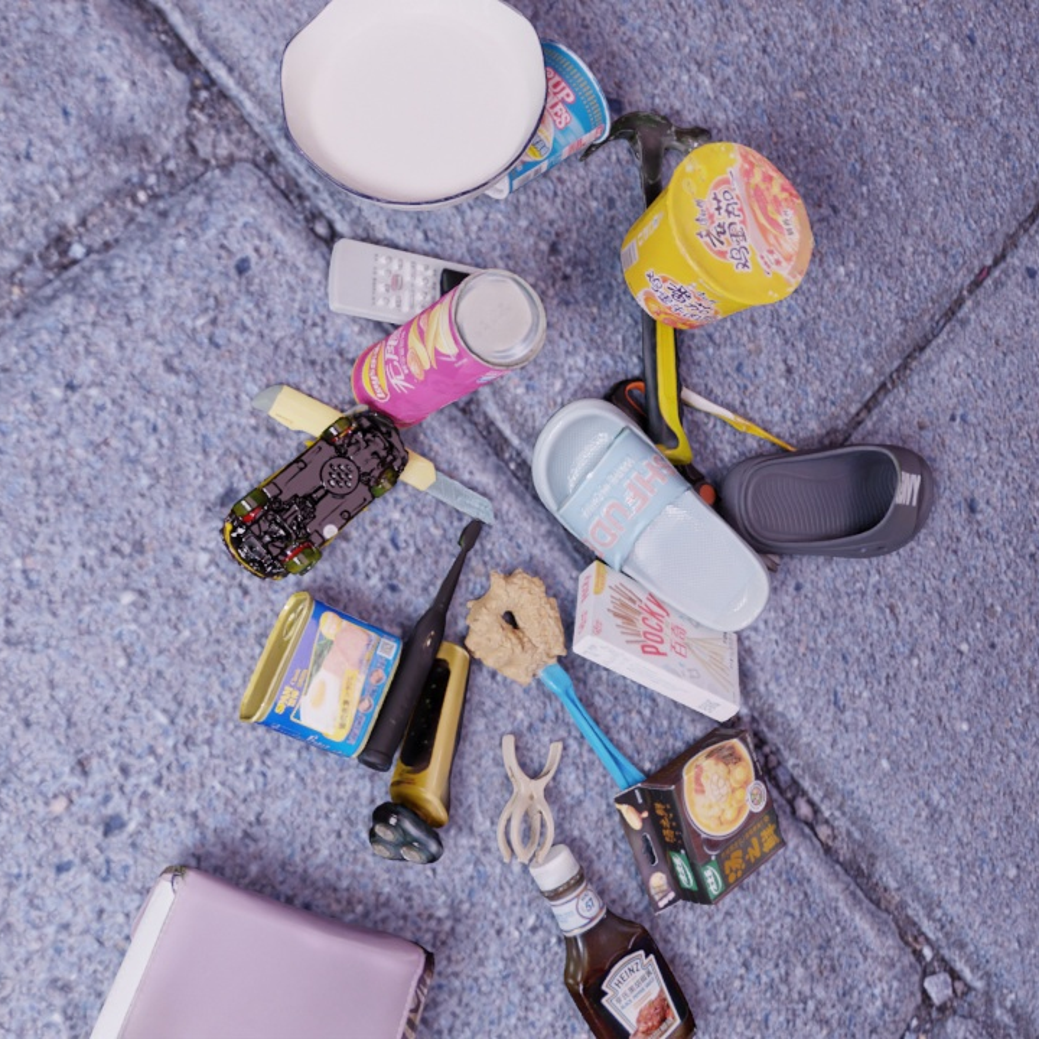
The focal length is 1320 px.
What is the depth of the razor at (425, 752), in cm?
100.5
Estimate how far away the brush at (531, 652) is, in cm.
108.4
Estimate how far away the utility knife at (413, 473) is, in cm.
103.2
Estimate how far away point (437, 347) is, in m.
0.928
